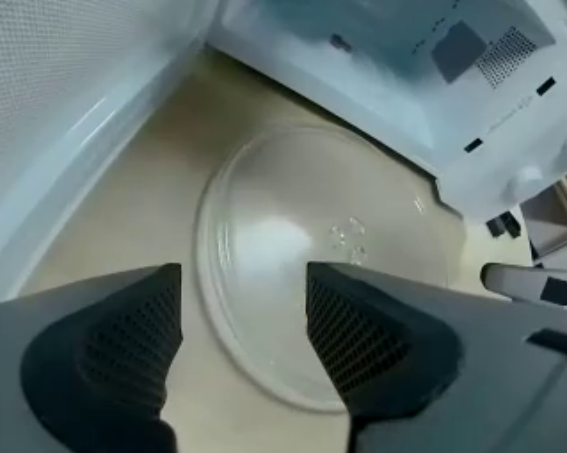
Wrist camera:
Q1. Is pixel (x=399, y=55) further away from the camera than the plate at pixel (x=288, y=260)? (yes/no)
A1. yes

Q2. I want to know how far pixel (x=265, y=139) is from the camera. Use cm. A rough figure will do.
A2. 24cm

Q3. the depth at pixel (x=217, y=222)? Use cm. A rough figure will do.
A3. 19cm

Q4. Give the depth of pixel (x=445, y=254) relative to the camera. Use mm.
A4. 317mm

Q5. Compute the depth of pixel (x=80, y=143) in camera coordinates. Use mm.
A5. 108mm

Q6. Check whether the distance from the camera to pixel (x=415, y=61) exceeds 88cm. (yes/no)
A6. no

